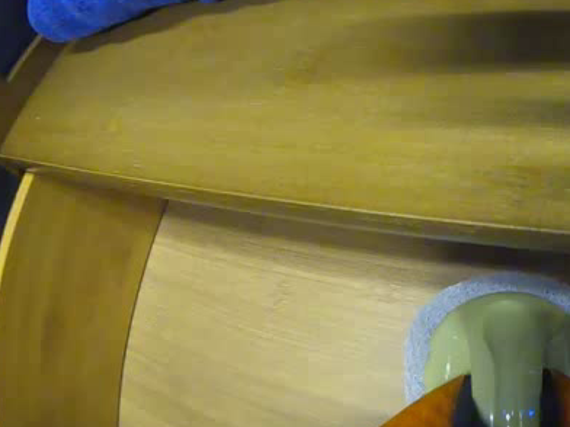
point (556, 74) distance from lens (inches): 3.9
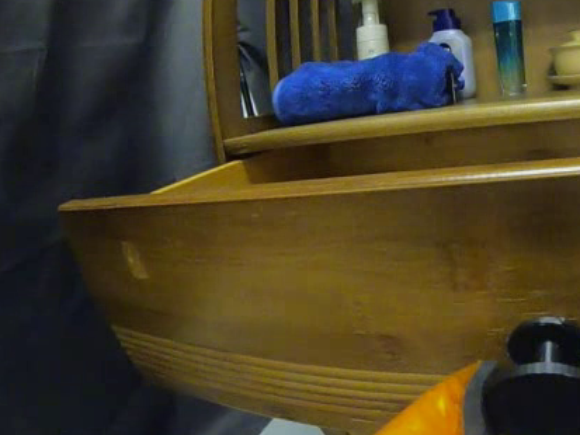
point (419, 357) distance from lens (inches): 6.4
